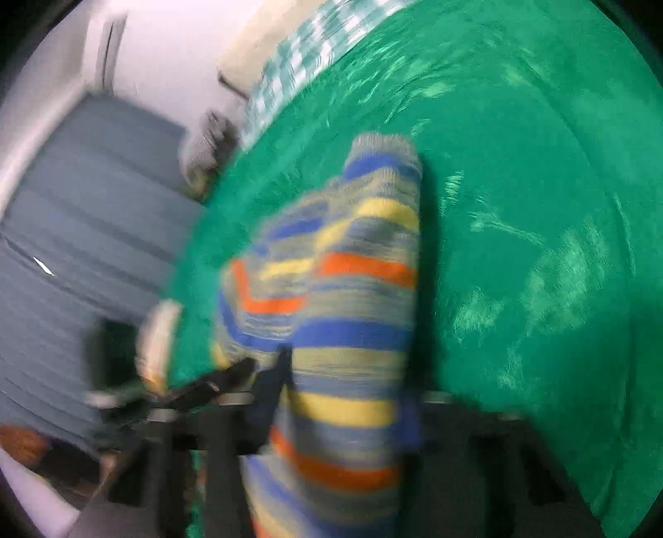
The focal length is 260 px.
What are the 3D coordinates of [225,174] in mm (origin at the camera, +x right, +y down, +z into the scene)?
(-493, -496, 1003)

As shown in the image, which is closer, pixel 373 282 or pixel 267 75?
pixel 373 282

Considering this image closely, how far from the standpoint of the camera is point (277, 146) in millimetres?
394

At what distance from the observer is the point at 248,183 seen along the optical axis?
435mm

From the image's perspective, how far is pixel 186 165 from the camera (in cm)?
173.5

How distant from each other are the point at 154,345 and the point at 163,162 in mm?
2056

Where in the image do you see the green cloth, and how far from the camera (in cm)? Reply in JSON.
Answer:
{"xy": [517, 206], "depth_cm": 6.8}

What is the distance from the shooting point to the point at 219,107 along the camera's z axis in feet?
5.184

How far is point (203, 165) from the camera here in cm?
177.4

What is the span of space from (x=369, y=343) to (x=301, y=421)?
38mm

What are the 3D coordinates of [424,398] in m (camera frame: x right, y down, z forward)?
(0.028, 0.036, 0.071)

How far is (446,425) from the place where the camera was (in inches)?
2.35

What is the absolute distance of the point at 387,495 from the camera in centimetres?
6.2

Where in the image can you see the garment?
[352, 289]

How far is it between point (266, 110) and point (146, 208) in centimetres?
124.5

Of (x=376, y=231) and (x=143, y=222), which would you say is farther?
(x=143, y=222)

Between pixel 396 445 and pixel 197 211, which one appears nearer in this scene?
pixel 396 445

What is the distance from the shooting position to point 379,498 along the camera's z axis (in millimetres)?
61

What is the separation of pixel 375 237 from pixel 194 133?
229.1 cm
